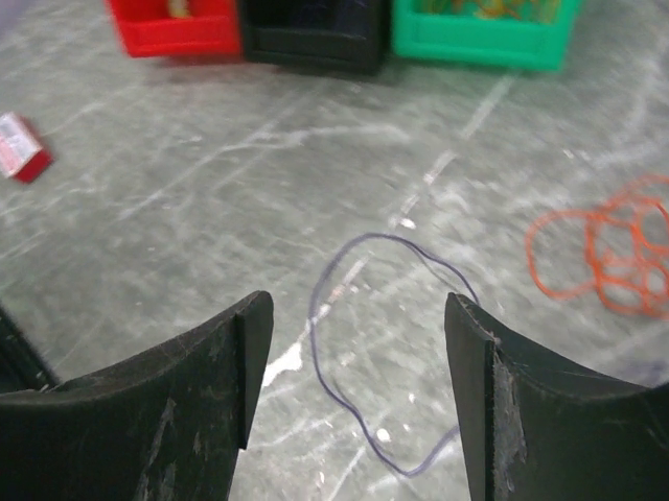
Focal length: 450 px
Of the two, the point at 221,449 and the point at 469,233, which is closest to the camera?
=> The point at 221,449.
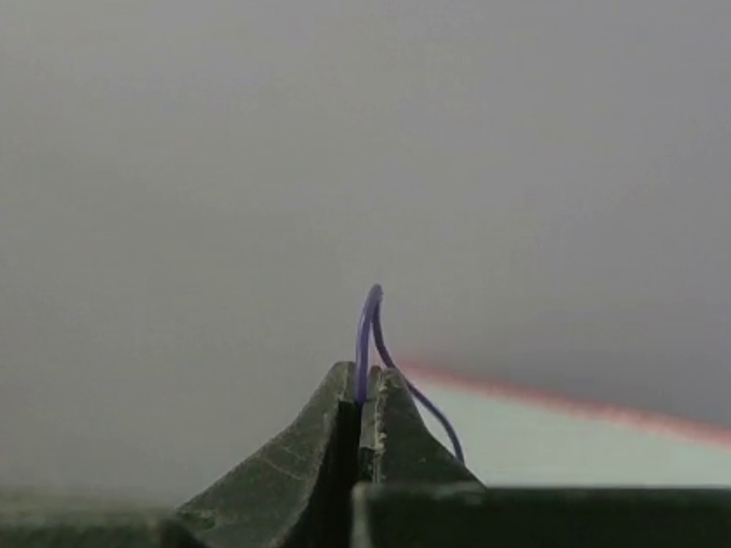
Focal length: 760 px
Of the two, the point at 56,321 and the point at 419,75, which is closest to the camera?
=> The point at 419,75.
